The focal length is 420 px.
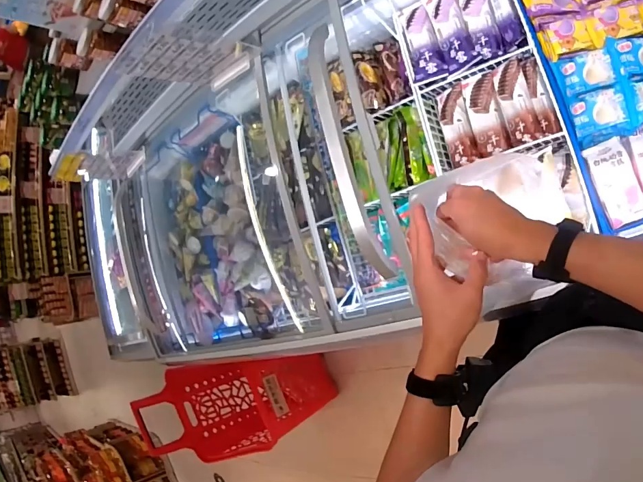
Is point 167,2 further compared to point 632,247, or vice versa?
point 167,2

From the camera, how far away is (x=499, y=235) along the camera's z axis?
1.418 feet

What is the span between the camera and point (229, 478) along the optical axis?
3.018 m

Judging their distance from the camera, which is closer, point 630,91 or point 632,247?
point 632,247

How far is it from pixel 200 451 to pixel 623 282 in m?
2.006

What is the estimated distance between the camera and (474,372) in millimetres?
454

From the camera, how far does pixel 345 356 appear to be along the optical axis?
1.941 m

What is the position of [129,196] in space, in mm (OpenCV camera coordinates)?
(-766, -152, 1527)

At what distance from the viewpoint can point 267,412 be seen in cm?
167.0

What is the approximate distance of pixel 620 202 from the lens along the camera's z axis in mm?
634

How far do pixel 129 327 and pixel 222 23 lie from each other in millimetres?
1685

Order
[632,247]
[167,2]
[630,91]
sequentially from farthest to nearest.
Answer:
[167,2], [630,91], [632,247]

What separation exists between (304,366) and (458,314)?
62.29 inches

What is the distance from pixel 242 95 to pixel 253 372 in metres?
1.132

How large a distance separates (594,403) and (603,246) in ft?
0.614

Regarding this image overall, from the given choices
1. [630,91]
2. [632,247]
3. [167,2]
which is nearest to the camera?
[632,247]

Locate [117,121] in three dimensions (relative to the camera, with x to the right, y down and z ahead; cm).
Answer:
(-84.6, -43.6, 150.2)

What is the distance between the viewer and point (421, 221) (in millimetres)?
469

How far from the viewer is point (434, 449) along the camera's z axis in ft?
1.391

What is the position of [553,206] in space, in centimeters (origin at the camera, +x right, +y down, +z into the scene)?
(43.2, -6.2, 70.6)

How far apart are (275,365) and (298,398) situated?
17.4cm

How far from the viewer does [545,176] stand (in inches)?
28.22
